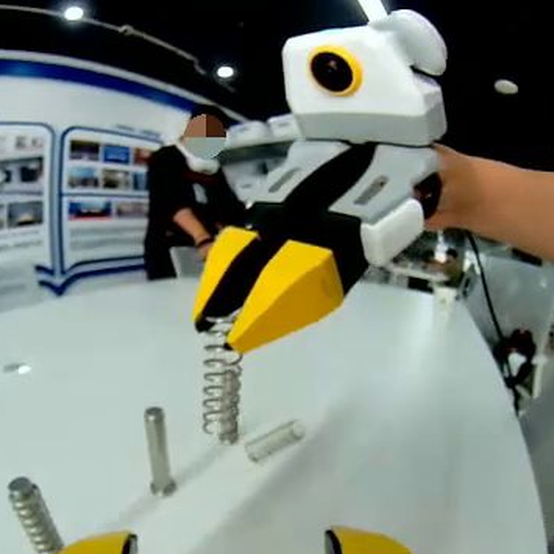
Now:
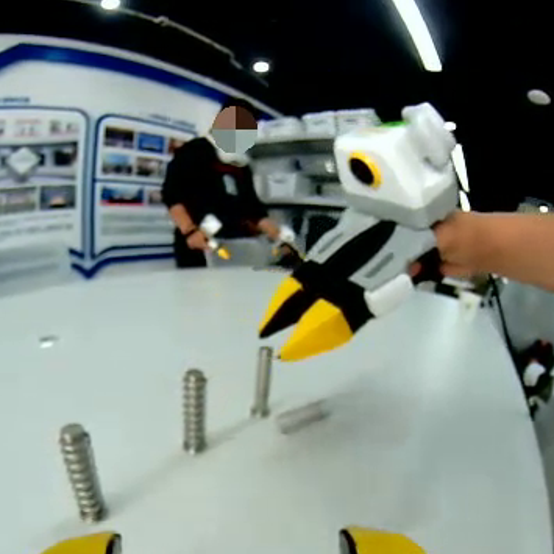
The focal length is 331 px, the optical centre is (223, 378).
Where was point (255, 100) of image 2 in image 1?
[224, 107]
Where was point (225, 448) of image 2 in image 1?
[193, 485]
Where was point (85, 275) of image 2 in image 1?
[55, 292]
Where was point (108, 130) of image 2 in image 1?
[73, 143]
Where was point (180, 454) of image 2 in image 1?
[147, 498]
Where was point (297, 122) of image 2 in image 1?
[262, 125]
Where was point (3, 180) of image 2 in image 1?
out of view
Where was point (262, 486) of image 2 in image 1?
[234, 522]
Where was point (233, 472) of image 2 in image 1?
[202, 509]
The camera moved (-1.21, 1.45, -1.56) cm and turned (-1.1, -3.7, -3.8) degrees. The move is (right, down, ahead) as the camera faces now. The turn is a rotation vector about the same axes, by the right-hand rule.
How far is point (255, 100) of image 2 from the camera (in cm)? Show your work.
Match in image 1: (224, 107)
Lens distortion: too large to triangulate
Estimated depth ≈ 258.0 cm
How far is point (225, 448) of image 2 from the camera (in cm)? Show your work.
Match in image 1: (193, 485)
Lens distortion: small
With the camera's turn undone = (193, 485) rotated by (1.1, 3.7, 3.8) degrees = (208, 476)
Parallax in y = 476 - 448 = 28 px
Pixels from centre = 476 - 378 = 98 px
Depth = (focal length · move down - pixels from centre · move ahead) / parallax = (331 · 1.45 - 98 · (-1.56)) / 28 = (479.95 - (-152.88)) / 28 = 632.83 / 28 = 22.6 cm
